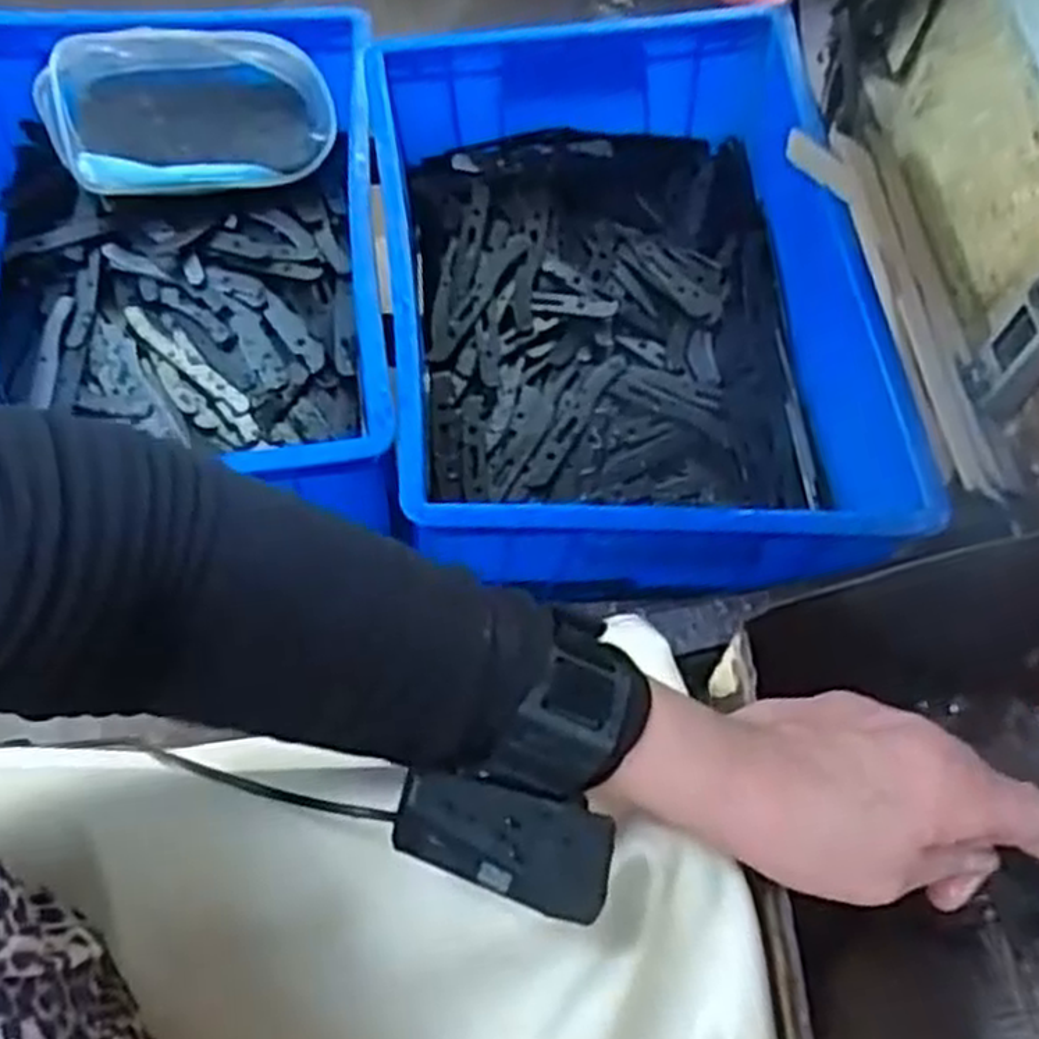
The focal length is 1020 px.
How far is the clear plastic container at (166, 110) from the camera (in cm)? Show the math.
Edges: (36, 110), (333, 101)
Physical size: about 22.0 cm
Size in pixels = sqrt((333 - 36)^2 + (110 - 101)^2) = 297 px
Distance from the camera = focal length * physical size / size in pixels = 1020 * 22.0 / 297 = 75.6 cm
